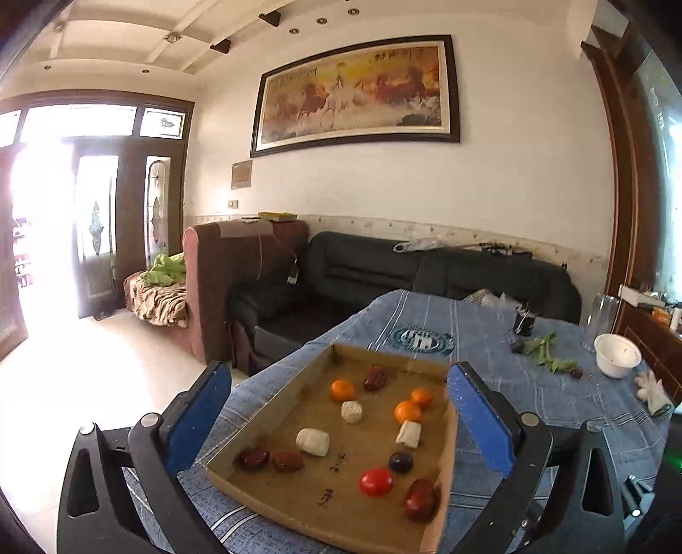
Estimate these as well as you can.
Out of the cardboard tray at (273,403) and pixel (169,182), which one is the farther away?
pixel (169,182)
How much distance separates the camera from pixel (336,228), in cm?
198.2 centimeters
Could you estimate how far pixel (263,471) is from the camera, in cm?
21.0 centimeters
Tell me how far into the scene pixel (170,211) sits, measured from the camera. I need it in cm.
274.8 centimeters
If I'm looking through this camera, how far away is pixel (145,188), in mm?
2336 millimeters
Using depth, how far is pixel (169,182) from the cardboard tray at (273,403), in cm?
347.1 centimeters
